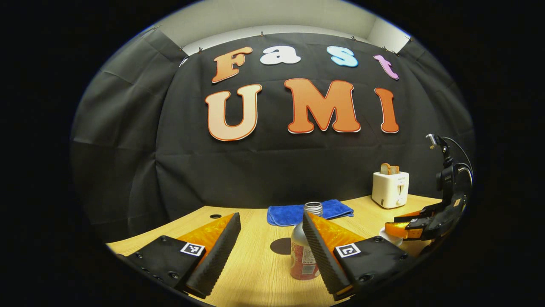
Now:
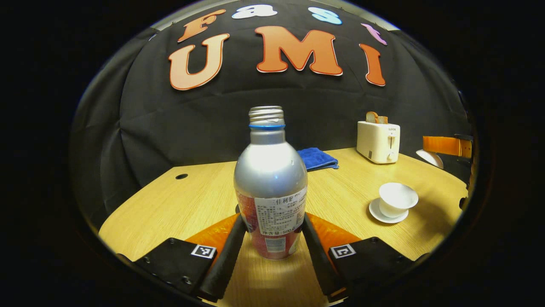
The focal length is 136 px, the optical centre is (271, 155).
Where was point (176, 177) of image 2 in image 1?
[210, 216]
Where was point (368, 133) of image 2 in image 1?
[381, 184]
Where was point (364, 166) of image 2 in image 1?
[376, 212]
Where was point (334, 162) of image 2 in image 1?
[350, 211]
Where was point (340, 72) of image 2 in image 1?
[358, 128]
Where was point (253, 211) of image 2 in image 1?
[298, 251]
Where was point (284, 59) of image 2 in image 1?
[310, 119]
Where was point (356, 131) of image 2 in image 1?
[371, 181]
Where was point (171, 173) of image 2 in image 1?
[203, 211]
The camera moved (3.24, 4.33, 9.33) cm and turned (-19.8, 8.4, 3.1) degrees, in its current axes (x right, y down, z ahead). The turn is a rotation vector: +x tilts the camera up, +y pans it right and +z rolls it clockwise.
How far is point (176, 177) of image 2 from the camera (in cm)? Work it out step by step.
In image 1: (210, 216)
Lens distortion: too large to triangulate
Depth ≈ 41.0 cm
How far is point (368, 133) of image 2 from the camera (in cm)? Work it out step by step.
In image 1: (381, 184)
Lens distortion: too large to triangulate
Depth ≈ 42.7 cm
